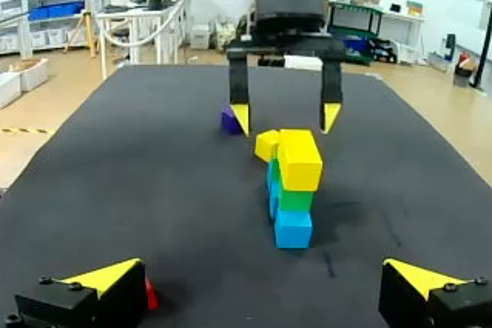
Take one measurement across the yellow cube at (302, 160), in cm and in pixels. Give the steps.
True size ≈ 3.5 cm
Endpoints: (279, 160), (321, 160)
Size in the image = 321 − 279 = 42 px
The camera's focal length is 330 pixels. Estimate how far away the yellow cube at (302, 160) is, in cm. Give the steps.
Distance = focal length × true size ÷ size in the image = 330 × 3.5 ÷ 42 = 27.5 cm
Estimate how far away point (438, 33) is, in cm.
434.6
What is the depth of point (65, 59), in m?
3.330
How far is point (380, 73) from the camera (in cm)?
363.9
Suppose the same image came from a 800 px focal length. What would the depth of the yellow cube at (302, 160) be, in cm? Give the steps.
Distance = focal length × true size ÷ size in the image = 800 × 3.5 ÷ 42 = 66.7 cm
